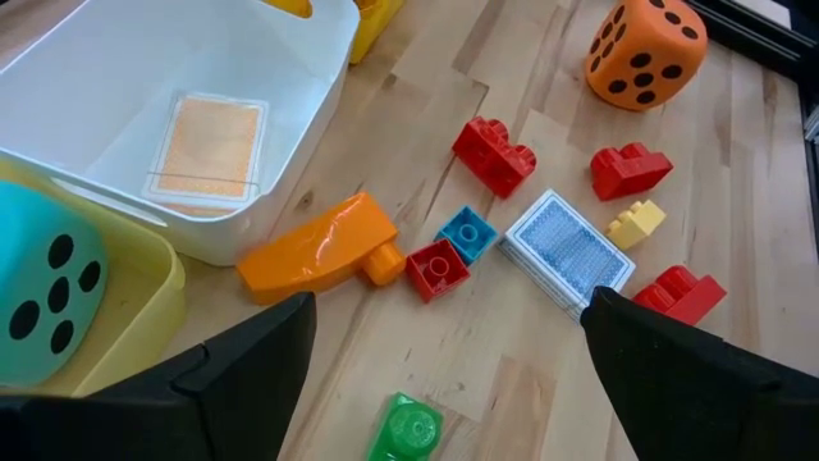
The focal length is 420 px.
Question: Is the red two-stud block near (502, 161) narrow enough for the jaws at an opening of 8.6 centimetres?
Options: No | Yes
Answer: Yes

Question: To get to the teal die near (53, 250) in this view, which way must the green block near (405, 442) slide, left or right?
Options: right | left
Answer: left

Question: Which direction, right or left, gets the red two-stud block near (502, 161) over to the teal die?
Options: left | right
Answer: left

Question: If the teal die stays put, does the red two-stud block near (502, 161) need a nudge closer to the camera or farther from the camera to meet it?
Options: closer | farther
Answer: closer

